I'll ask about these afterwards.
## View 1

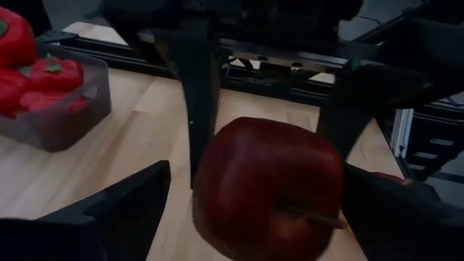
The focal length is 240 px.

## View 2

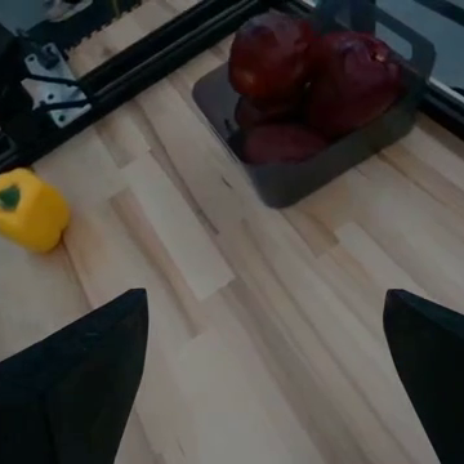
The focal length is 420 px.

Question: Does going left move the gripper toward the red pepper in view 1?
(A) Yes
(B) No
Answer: A

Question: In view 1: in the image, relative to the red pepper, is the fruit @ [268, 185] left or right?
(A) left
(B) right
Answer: B

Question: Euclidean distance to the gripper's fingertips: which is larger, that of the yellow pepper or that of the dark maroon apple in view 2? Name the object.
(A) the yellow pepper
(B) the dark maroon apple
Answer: A

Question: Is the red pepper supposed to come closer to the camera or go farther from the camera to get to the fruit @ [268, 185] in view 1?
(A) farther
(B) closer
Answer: B

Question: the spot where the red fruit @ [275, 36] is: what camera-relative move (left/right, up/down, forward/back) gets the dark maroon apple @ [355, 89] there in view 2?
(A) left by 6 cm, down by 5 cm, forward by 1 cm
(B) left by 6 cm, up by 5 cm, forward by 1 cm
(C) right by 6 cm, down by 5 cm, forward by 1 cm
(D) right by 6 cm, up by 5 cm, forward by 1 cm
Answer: B

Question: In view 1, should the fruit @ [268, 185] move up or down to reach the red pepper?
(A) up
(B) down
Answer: A

